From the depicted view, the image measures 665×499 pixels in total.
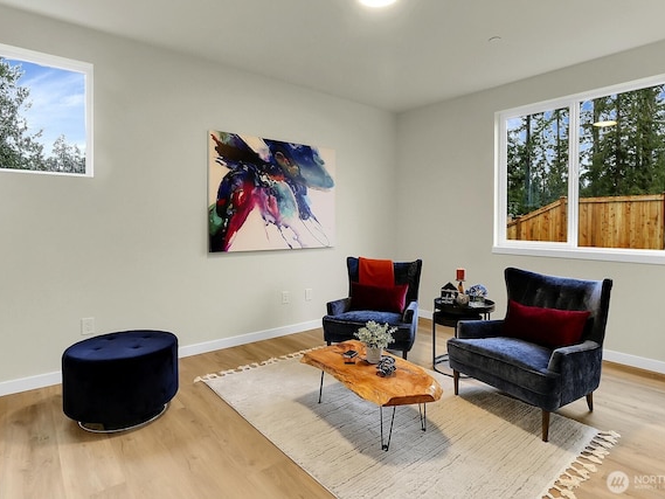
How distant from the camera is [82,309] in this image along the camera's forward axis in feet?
10.7

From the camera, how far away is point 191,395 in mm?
2976

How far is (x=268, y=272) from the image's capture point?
4.35 metres

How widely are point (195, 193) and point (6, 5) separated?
181 cm

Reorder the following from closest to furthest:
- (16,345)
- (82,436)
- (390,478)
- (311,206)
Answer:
(390,478), (82,436), (16,345), (311,206)

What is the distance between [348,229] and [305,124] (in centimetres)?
137

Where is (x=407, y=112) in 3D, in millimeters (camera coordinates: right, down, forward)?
(1012, -1846, 5422)

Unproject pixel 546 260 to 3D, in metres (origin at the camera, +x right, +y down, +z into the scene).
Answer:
(2.20, 0.11, 4.11)

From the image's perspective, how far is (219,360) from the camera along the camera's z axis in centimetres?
370

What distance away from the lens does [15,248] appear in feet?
9.72

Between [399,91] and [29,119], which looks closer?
[29,119]

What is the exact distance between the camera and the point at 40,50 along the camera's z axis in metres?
3.02

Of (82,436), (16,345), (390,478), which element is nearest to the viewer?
(390,478)

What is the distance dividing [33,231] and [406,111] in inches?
172

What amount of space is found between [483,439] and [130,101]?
3648 millimetres

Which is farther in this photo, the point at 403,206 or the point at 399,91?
the point at 403,206

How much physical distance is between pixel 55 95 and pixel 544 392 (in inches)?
158

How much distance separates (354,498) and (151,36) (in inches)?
142

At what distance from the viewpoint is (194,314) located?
3.85 metres

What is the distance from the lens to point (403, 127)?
18.0 ft

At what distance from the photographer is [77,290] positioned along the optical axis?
3.22 m

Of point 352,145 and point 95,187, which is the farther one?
point 352,145

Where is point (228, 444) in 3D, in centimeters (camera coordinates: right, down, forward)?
(-60, 112, 234)
